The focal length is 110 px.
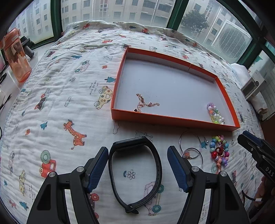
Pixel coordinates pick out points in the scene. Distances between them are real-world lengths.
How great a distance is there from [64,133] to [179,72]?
0.994 ft

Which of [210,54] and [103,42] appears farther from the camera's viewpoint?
[210,54]

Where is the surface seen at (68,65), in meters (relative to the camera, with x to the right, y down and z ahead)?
(-0.181, -0.142, 0.206)

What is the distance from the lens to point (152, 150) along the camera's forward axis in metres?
0.139

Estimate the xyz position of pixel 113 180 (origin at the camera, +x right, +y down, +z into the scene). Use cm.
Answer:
(-3.2, 7.9, 11.8)

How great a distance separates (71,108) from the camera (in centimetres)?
15.8

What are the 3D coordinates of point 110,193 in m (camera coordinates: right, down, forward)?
(-0.036, 0.097, 0.111)

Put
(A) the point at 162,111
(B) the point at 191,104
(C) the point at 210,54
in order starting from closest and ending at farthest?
1. (A) the point at 162,111
2. (B) the point at 191,104
3. (C) the point at 210,54

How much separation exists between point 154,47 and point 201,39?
39.6 centimetres

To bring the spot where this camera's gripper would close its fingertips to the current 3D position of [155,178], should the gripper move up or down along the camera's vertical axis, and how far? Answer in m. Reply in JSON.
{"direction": "down", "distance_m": 0.047}

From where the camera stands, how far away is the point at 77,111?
6.19 inches

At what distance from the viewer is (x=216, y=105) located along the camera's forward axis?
0.755 ft

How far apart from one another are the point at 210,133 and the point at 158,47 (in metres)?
0.327

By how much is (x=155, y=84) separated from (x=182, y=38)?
0.416 meters

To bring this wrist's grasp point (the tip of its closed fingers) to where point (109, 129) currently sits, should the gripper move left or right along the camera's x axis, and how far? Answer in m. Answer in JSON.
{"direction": "left", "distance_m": 0.042}

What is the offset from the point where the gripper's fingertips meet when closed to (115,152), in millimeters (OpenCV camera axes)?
(-30, 11, 9)

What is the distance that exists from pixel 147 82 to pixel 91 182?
201 mm

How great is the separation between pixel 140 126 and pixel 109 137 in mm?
50

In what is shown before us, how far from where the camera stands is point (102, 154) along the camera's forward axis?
0.099 m

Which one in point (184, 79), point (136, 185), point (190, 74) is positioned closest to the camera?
point (136, 185)

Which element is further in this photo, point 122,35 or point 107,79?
point 122,35

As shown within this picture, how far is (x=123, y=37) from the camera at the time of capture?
305 millimetres

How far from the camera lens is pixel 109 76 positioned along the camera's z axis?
0.205 metres

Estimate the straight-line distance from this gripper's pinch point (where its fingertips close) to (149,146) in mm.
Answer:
17

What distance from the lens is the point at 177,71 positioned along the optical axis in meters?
0.256

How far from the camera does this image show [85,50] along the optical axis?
247 mm

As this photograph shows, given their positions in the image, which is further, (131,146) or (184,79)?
(184,79)
